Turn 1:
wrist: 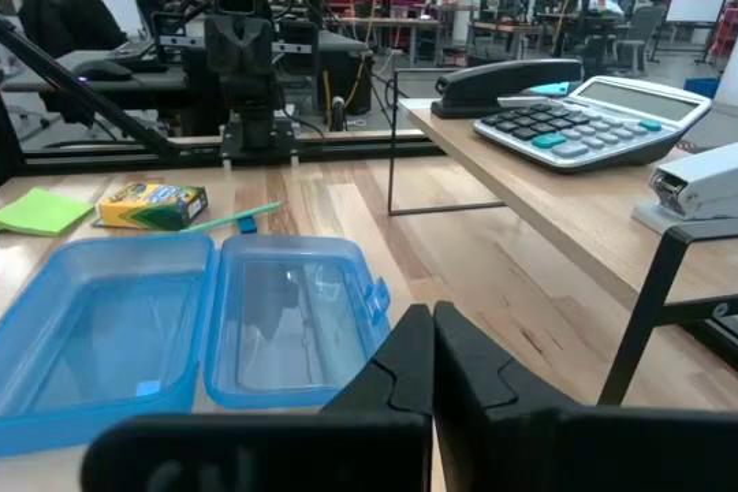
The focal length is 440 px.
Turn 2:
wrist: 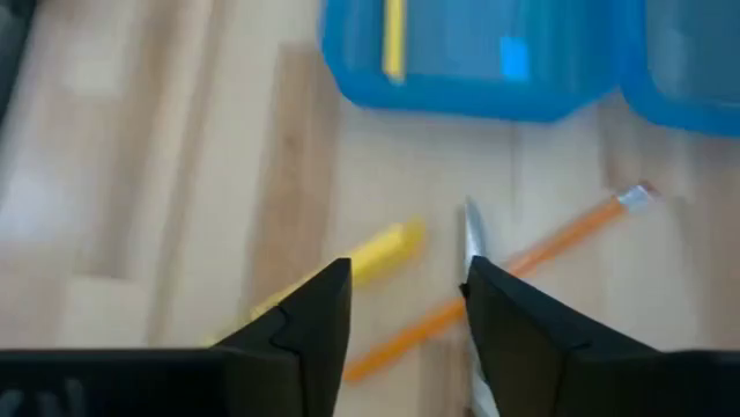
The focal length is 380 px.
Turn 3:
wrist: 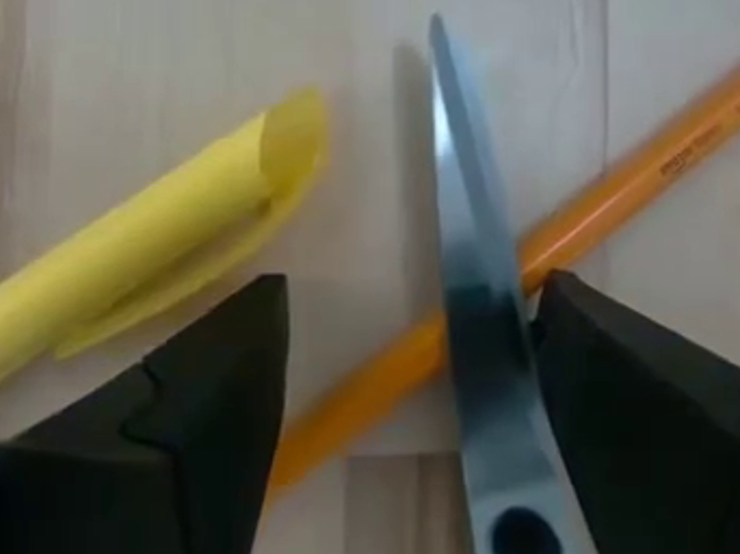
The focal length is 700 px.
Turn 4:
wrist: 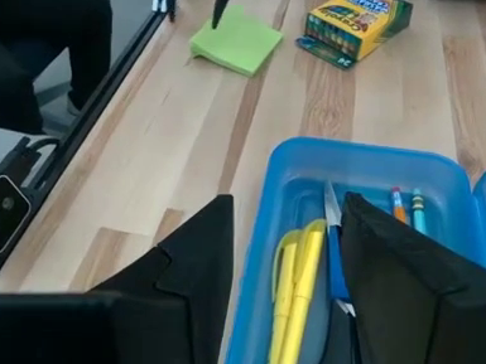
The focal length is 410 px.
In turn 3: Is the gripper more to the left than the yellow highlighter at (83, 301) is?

no

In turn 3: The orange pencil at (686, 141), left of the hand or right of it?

right

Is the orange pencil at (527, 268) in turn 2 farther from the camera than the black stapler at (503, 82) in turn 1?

no

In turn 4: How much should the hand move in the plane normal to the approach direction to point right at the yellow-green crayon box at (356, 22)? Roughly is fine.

right 100 mm; up 25 mm

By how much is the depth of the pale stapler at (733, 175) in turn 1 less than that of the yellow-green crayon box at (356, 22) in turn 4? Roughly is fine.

199 mm

